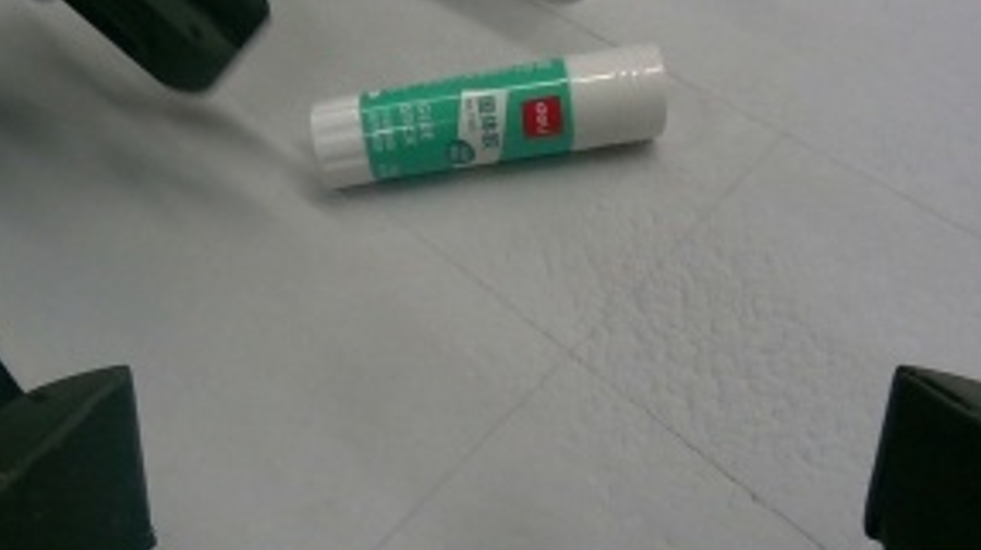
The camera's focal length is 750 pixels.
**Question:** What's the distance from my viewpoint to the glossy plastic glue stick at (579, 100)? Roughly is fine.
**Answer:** approx. 20 centimeters

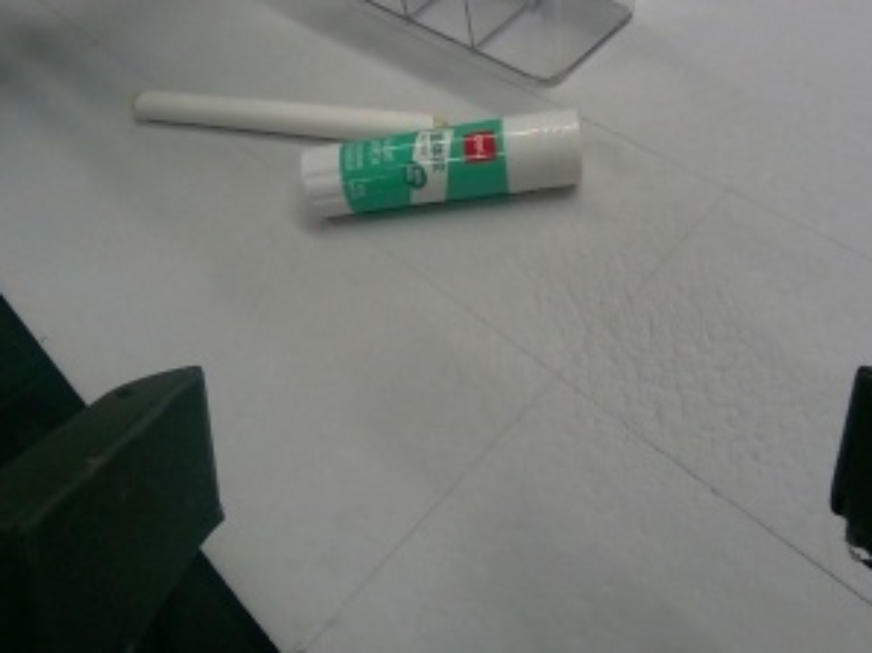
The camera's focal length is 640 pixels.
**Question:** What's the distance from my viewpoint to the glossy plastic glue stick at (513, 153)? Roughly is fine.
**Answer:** approx. 21 centimeters

